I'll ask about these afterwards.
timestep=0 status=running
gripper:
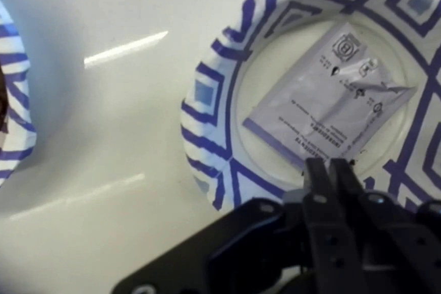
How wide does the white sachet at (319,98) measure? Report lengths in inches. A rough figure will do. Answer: 3
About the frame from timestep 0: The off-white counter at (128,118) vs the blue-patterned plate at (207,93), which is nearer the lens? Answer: blue-patterned plate
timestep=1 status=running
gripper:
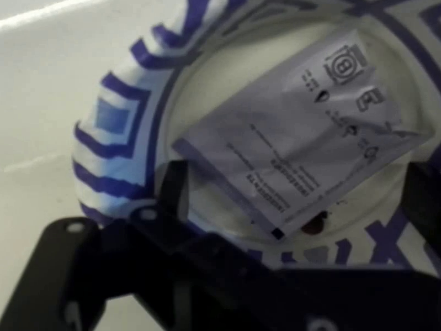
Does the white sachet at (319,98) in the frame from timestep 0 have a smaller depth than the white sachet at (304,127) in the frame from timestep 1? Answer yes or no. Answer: no
